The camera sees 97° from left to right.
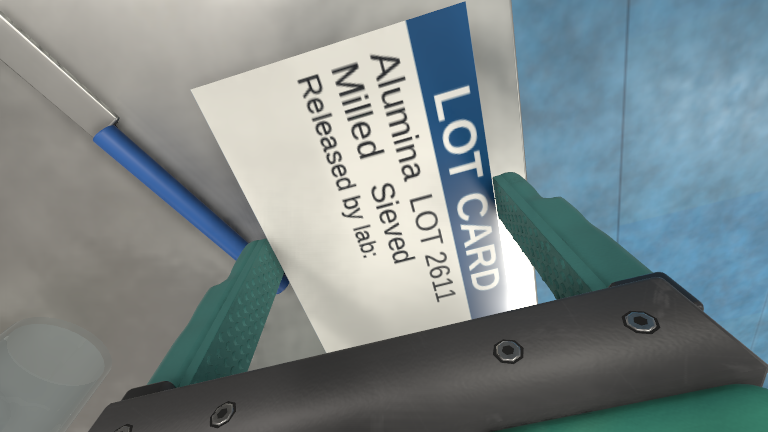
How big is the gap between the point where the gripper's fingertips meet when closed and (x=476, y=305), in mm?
66

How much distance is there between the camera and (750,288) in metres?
1.35

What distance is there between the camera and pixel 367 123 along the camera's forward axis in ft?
0.43

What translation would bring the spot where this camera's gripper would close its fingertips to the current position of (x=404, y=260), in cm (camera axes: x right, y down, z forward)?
(1.0, 1.6, 0.8)

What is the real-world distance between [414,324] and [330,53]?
5.19 inches

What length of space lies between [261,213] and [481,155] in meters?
0.09

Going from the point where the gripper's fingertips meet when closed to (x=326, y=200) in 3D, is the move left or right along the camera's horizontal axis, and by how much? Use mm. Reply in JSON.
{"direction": "left", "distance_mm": 23}

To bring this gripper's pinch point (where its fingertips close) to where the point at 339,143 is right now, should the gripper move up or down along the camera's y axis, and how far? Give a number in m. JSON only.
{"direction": "up", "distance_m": 0.033}

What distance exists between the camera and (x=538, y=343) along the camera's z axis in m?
0.06

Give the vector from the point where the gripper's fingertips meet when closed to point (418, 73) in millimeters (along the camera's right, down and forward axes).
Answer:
(13, -56, -29)

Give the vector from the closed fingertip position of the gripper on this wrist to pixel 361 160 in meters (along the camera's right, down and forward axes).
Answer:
(-0.008, -0.027, -0.015)

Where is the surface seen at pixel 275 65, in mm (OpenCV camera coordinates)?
(-38, -53, 121)

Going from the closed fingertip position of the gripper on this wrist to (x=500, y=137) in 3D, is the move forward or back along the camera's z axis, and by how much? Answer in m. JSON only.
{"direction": "forward", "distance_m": 0.026}

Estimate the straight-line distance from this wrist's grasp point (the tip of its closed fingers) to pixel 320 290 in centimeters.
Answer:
4.5

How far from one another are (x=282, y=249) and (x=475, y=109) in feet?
0.33

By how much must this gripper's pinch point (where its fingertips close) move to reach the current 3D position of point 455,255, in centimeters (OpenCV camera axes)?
(3.4, 1.3, 0.7)

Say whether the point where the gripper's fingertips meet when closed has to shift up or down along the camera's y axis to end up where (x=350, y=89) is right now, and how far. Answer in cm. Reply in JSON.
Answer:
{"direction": "up", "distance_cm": 5.1}

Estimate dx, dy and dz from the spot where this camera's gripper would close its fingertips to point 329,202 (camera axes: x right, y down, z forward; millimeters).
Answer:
(-22, -11, -7)

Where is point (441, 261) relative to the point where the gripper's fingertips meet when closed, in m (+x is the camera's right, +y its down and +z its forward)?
(0.028, 0.016, 0.008)

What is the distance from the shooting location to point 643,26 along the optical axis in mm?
920
